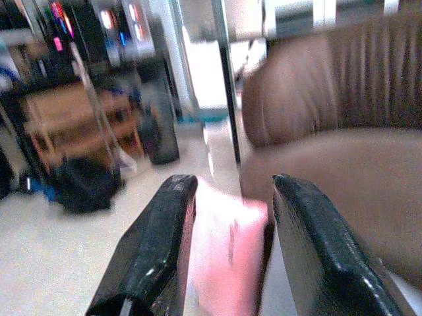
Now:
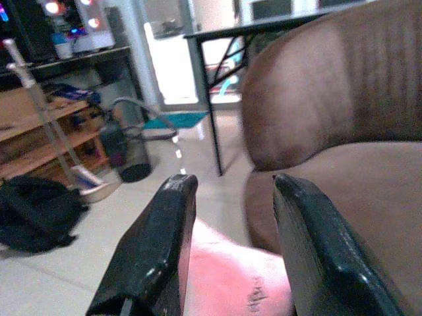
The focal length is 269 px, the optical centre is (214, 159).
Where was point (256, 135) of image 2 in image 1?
[253, 121]
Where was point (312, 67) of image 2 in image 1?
[303, 69]
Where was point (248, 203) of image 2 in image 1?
[242, 172]
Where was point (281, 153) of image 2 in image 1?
[272, 136]
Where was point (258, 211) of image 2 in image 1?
[248, 177]
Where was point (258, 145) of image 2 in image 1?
[255, 129]
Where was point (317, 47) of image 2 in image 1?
[309, 53]
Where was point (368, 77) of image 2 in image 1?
[350, 78]
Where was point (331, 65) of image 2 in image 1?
[320, 68]
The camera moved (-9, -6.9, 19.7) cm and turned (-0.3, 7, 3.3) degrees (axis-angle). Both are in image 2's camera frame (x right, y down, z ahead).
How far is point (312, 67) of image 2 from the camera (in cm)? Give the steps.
Match in image 1: (303, 69)
Lens distortion: small
With the camera's turn undone = (303, 69) rotated by (0.3, -7, -3.3) degrees = (263, 66)
Shift in x = 263 − 312 = -49 px
Pixels from centre = 263 − 214 = 49 px
Depth = (focal length × move right − pixels from centre × move ahead) / shift = (269 × (-9) − 49 × 19.7) / (-49) = (-2421 − 965.3) / (-49) = -3386.3 / (-49) = 69.1 cm
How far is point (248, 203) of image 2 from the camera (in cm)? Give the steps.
Match in image 1: (242, 172)
Lens distortion: small
With the camera's turn undone = (242, 172) rotated by (0.3, -7, -3.3) degrees = (210, 170)
Shift in x = 210 − 248 = -38 px
Pixels from centre = 210 − 214 = -4 px
Depth = (focal length × move right − pixels from centre × move ahead) / shift = (269 × (-9) − (-4) × 19.7) / (-38) = (-2421 − (-78.8)) / (-38) = -2342.2 / (-38) = 61.6 cm
